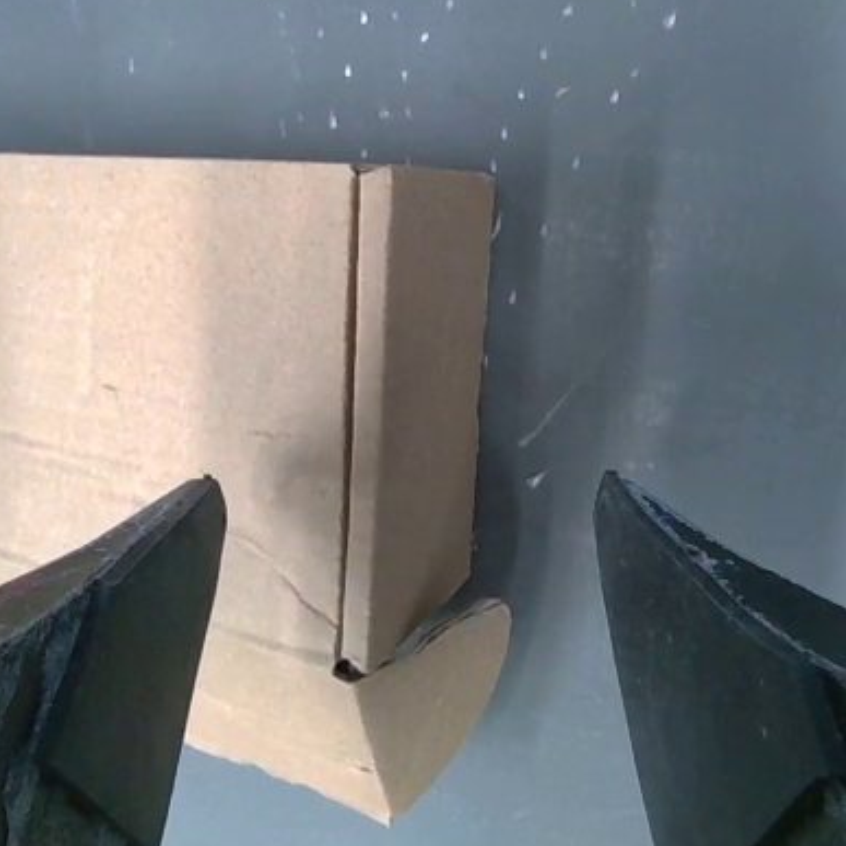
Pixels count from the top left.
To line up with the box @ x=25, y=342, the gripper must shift left.
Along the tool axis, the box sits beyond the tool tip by 0.043 metres.
